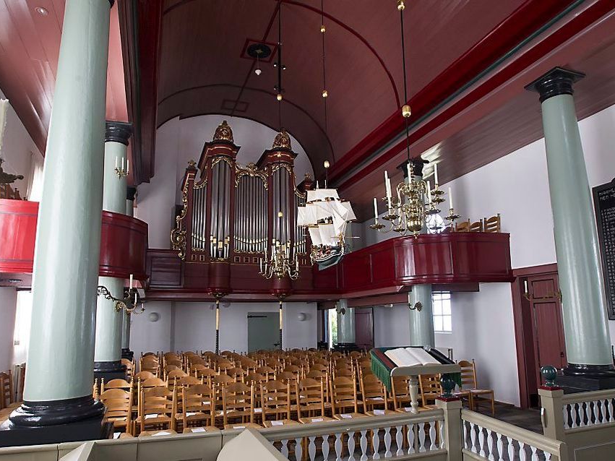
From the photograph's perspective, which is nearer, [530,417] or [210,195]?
[530,417]

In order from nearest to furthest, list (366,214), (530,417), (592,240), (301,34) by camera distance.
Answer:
(592,240), (530,417), (301,34), (366,214)

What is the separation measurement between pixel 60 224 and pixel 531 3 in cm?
688

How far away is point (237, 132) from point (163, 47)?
5.68 metres

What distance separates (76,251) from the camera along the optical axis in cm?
384

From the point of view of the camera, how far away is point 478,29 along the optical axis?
7967 millimetres

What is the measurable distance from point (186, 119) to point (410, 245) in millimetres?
9291

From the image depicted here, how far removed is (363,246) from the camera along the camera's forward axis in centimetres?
1628

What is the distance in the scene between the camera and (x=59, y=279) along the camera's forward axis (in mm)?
3733

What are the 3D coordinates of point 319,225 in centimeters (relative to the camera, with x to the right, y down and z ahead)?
(18, -8, 743)

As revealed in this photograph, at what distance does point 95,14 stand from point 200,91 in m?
10.1

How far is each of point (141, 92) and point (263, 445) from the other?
7352mm

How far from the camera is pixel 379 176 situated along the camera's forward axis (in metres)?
12.1

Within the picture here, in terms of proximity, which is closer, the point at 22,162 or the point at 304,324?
the point at 22,162

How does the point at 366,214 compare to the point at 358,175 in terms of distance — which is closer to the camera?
the point at 358,175

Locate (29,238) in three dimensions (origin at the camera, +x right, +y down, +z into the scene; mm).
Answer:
(-3772, 103, 6419)

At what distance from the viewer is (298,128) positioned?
15953mm

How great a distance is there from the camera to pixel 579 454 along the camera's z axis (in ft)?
15.5

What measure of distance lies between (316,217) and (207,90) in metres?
8.58

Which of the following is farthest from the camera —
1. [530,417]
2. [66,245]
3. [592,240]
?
[530,417]

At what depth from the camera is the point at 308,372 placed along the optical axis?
811cm

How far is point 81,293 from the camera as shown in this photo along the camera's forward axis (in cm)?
382

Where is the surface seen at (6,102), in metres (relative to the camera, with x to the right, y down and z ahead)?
(-1.37, -0.58, 2.14)
